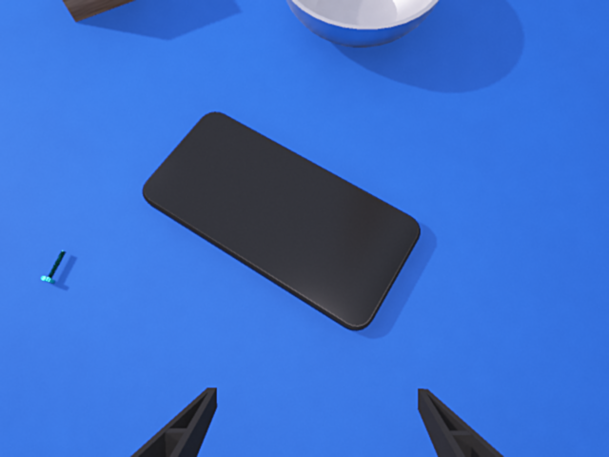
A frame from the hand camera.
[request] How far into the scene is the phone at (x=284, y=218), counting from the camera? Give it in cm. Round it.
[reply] The camera is 24 cm from the phone at (x=284, y=218).
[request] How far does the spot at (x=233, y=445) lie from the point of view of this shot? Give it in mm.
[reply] Its depth is about 207 mm.
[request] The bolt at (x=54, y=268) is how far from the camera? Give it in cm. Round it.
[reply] It's about 24 cm away.
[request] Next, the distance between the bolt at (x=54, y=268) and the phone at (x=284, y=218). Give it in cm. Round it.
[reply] Around 13 cm, point to point.
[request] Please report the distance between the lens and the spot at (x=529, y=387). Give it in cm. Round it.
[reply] Around 22 cm.
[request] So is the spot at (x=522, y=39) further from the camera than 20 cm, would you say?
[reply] Yes
